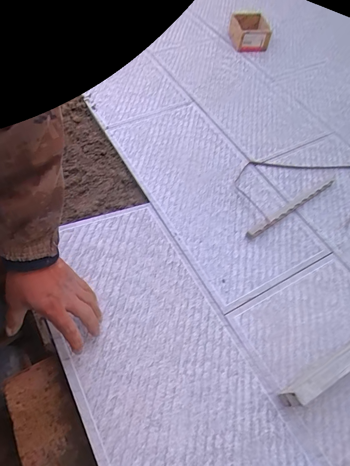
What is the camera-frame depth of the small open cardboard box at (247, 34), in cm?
109.7
